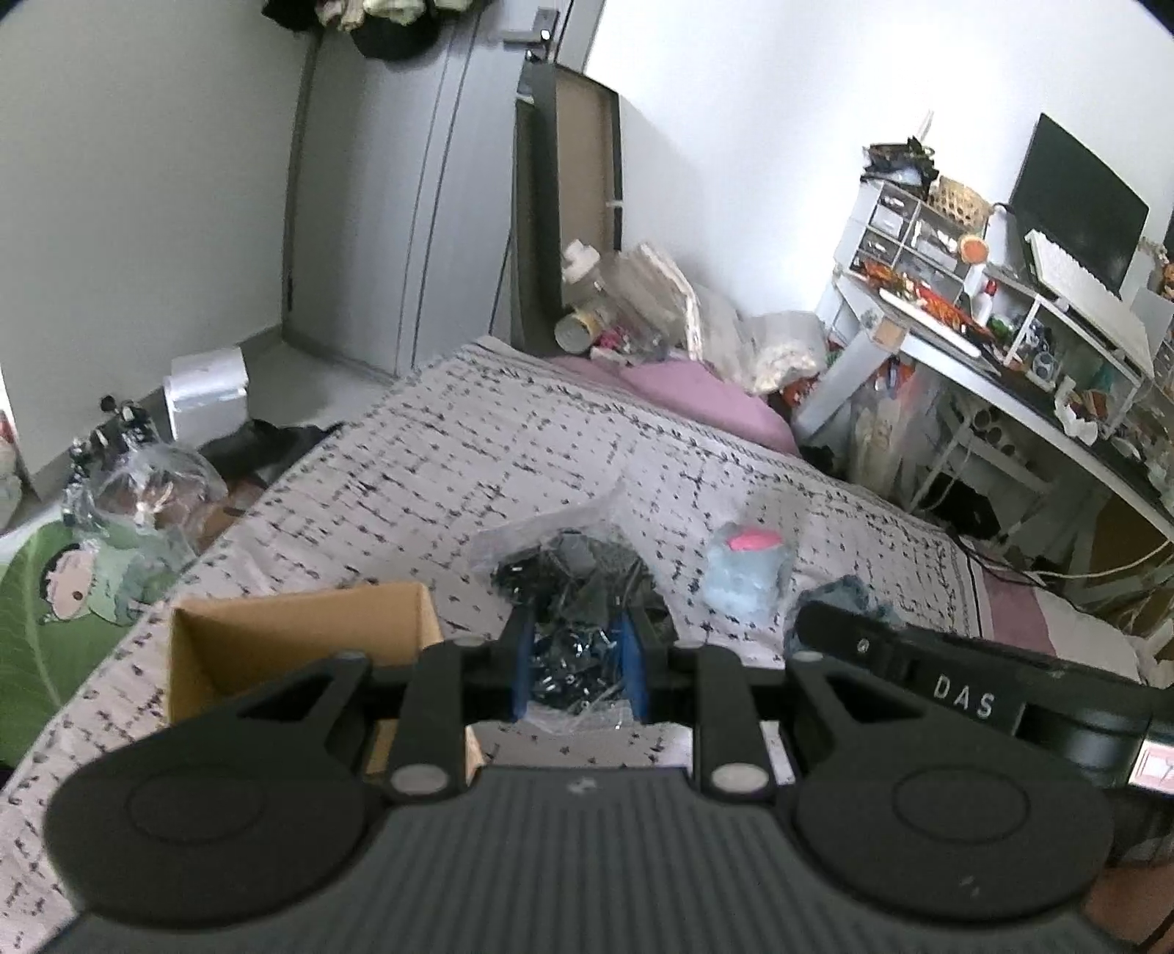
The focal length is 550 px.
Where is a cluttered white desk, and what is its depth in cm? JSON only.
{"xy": [1027, 344], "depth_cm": 67.5}
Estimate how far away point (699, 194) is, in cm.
96.7
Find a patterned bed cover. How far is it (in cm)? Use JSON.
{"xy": [514, 439], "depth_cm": 57.2}
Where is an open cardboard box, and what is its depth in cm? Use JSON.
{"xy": [295, 646], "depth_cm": 28.4}
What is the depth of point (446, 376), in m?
0.629
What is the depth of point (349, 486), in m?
0.457
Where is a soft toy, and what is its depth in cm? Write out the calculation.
Location: (748, 569)
Edge pixels: (738, 622), (755, 528)
Apparent span = sqrt((755 - 738)**2 + (622 - 528)**2) = 96 px
True span ~ 8.0 cm
Depth = focal length * true span / apparent span = 550 * 8.0 / 96 = 45.8 cm
